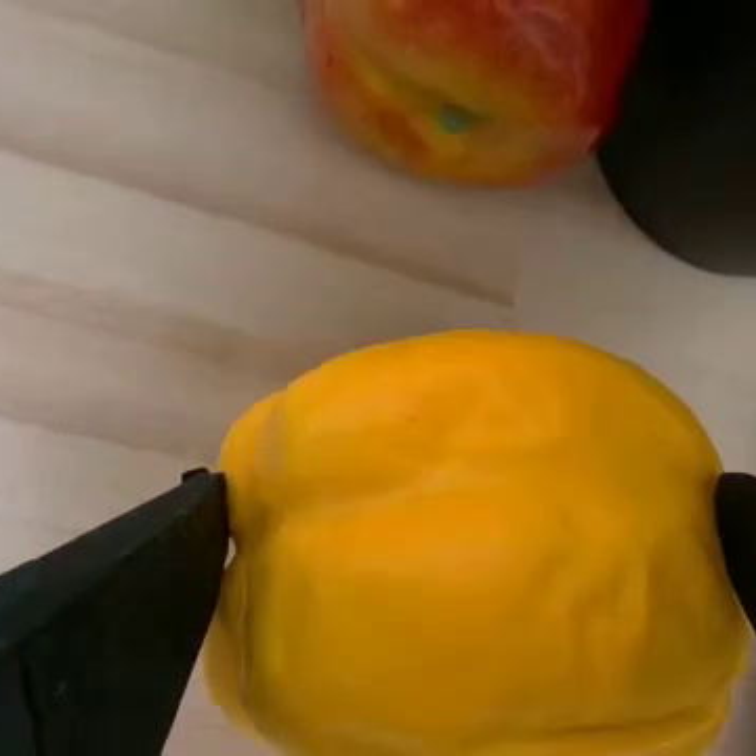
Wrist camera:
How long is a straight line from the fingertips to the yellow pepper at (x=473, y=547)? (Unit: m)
Distance from the fingertips to the yellow pepper at (x=473, y=547): 0.020 metres.
